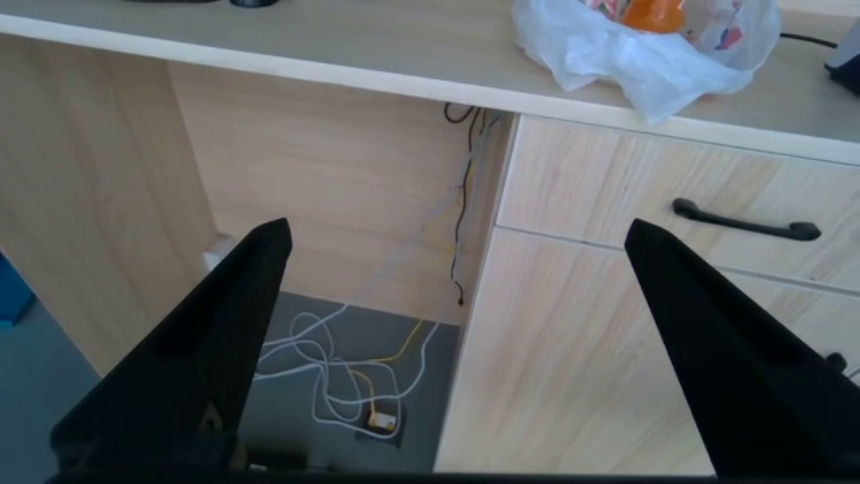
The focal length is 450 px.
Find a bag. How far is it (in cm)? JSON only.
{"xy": [669, 67], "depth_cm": 35.8}
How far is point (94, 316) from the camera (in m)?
0.981
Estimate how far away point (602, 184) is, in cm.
44.1
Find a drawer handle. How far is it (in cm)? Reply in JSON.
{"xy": [801, 230], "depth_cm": 42.3}
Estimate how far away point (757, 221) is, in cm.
43.7
